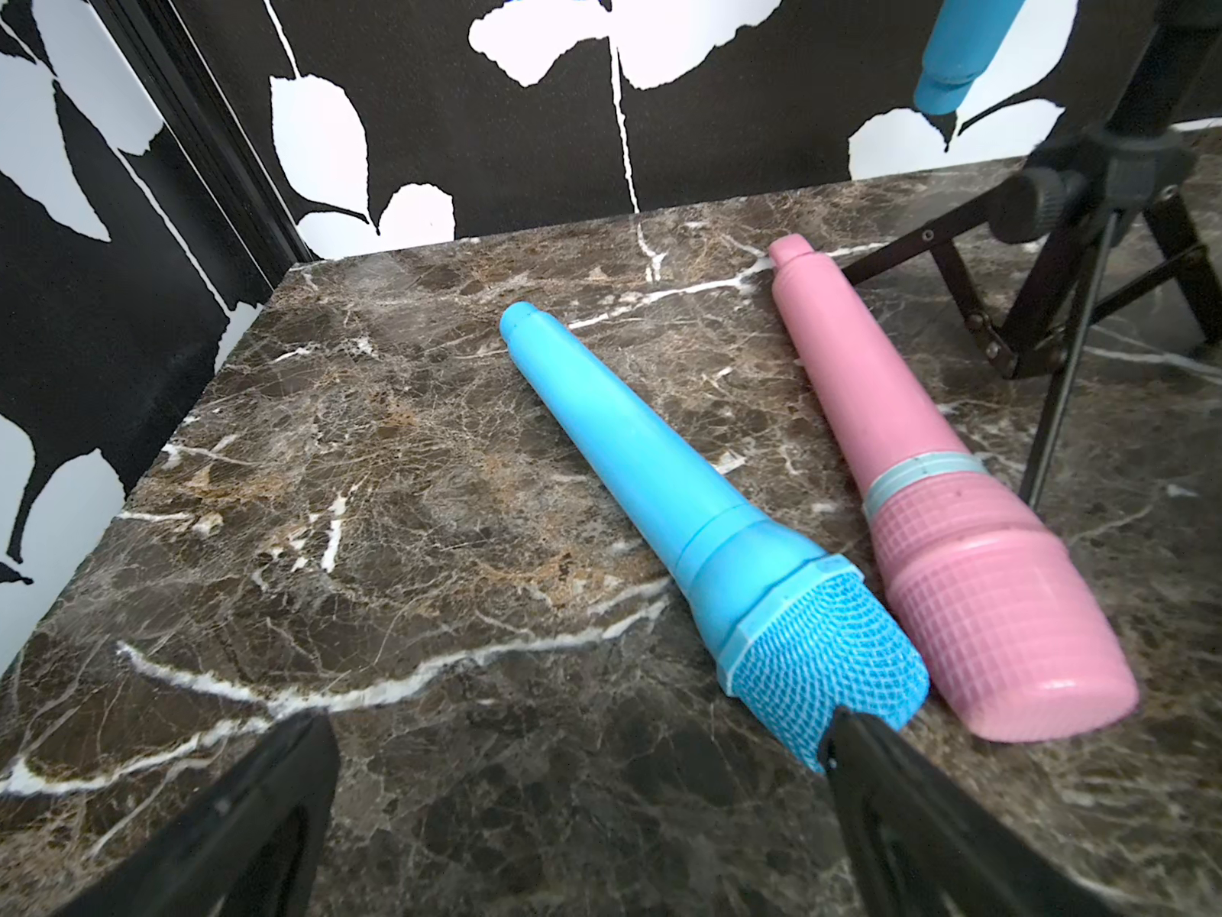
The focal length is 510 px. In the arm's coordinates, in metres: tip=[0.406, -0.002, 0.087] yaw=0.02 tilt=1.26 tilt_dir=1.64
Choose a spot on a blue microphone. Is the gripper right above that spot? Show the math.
Blue microphone: pixel (692, 508)
Going straight down, the gripper lands at: (619, 824)
Gap right in the picture ≈ 0.031 m
Gap up in the picture ≈ 0.070 m
Picture right, in the arm's axes = (cos(yaw), sin(yaw)) = (cos(0.02), sin(0.02)) = (1.000, 0.020)
Picture up, in the arm's axes = (-sin(yaw), cos(yaw)) = (-0.020, 1.000)
Move = gap right × picture right + gap up × picture up = 0.031 × (1.000, 0.020) + 0.070 × (-0.020, 1.000) = (0.030, 0.071) m
Target = tip + move = (0.406, -0.002) + (0.030, 0.071) = (0.436, 0.069) m
Distance to move = √(0.030² + 0.071²) = 0.077 m
Lined up (within 0.02 m)? 0.077 ≥ 0.02, so no
